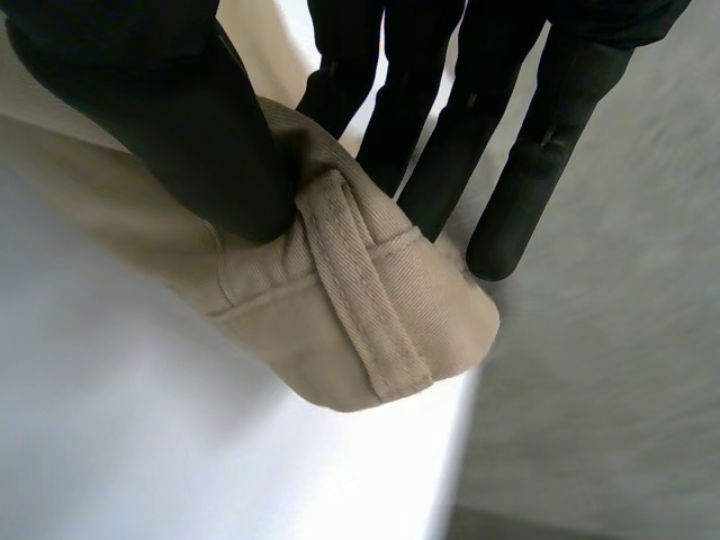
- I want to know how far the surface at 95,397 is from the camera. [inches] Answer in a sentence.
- Measured from the camera, the surface at 95,397 is 6.0 inches away.
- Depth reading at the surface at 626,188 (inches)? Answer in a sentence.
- From the lens, the surface at 626,188 is about 25.2 inches away.
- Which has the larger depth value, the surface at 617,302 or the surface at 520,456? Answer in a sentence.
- Comparing how far the surface at 617,302 and the surface at 520,456 are from the camera, the farther is the surface at 520,456.
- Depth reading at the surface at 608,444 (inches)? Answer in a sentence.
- Judging by eye, the surface at 608,444 is 35.6 inches from the camera.
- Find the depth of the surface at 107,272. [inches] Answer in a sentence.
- The range from the camera to the surface at 107,272 is 6.6 inches.
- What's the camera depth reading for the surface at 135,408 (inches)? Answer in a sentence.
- Measured from the camera, the surface at 135,408 is 6.3 inches away.
